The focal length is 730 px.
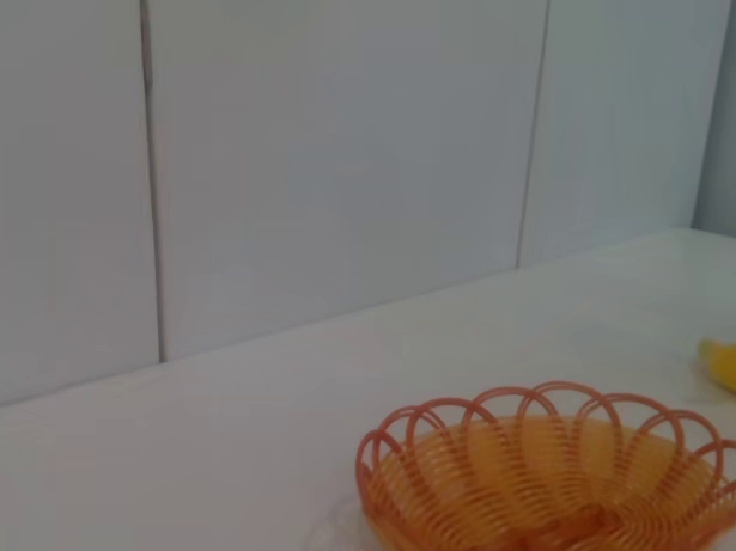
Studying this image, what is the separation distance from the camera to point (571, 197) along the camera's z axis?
0.769 m

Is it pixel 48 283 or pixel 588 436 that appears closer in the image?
pixel 588 436

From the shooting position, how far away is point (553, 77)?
0.690m

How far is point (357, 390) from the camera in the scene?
467 mm

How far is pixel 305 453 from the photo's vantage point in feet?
1.287

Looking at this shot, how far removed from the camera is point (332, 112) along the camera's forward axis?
1.728 ft

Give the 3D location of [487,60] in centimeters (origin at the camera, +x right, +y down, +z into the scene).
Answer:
(10.1, -18.2, 62.2)

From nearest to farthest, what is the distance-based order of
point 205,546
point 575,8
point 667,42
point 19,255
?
1. point 205,546
2. point 19,255
3. point 575,8
4. point 667,42

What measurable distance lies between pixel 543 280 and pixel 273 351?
1.009 feet

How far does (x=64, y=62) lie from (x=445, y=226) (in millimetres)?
351

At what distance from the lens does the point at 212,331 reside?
1.676 ft

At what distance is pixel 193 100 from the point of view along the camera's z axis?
452 mm

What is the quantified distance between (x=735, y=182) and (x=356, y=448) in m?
0.741

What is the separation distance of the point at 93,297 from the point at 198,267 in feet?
0.233

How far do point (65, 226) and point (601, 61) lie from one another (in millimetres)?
546

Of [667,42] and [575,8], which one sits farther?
[667,42]

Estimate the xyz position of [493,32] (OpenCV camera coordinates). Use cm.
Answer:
(10.5, -20.4, 61.8)

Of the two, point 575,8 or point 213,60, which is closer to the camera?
point 213,60

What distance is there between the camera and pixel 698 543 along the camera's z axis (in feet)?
0.874

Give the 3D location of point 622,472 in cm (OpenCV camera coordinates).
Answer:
(11.9, 9.3, 34.6)

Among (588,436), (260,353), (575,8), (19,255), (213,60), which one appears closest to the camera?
(588,436)

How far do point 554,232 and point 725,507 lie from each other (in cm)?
49.2

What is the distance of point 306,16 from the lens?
1.608 feet
